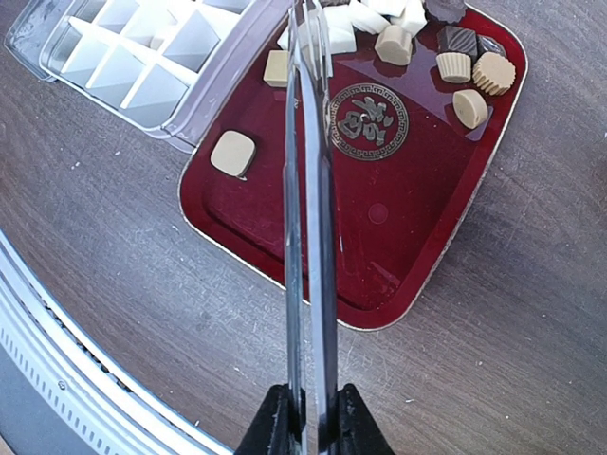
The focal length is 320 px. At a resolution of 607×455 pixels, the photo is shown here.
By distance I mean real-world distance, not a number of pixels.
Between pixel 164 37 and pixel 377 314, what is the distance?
25.2cm

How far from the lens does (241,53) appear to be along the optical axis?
180mm

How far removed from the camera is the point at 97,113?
0.764 feet

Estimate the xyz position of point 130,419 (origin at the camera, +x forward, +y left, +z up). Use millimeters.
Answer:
(226, 162, -178)

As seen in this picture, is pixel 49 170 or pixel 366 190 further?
pixel 49 170

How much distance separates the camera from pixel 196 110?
174 millimetres

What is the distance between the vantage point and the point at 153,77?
17.7 cm

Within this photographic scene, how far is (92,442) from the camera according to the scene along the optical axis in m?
0.227

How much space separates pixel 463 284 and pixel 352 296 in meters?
0.076

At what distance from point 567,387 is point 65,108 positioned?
1.702 feet

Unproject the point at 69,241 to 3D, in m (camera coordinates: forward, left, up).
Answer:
(0.234, 0.214, -0.015)

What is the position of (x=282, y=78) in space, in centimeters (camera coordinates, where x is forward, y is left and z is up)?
(19.3, 1.7, 9.5)

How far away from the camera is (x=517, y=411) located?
18.7 cm

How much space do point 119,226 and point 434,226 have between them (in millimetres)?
234

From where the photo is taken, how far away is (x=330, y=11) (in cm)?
19.1

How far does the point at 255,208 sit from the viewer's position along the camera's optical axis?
0.211m

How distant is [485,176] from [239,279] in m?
0.182

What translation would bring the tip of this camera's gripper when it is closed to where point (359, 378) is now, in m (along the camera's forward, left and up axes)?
(0.111, -0.034, -0.052)

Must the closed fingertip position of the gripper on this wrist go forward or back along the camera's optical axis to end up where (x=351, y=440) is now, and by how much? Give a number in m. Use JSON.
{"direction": "back", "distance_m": 0.029}

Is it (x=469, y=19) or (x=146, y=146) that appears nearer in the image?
(x=469, y=19)

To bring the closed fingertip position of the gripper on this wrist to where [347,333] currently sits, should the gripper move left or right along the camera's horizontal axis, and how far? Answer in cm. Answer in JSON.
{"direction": "right", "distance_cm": 2.5}

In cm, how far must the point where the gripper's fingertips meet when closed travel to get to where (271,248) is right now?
12.6

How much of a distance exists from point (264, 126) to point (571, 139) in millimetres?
236

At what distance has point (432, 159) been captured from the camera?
0.650ft

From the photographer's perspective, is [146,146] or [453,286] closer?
[453,286]
